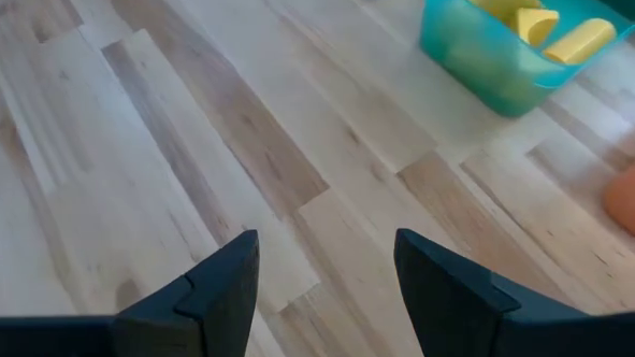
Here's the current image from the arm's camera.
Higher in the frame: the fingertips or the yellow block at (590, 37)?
the yellow block at (590, 37)
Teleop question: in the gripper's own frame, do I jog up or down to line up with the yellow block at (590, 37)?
up
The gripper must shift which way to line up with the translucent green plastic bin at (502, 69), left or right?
right
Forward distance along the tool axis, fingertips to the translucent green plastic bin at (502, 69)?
~16.2 cm
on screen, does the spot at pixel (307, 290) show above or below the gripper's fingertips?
below
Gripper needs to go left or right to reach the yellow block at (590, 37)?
right
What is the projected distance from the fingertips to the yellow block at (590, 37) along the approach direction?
~19.2 cm
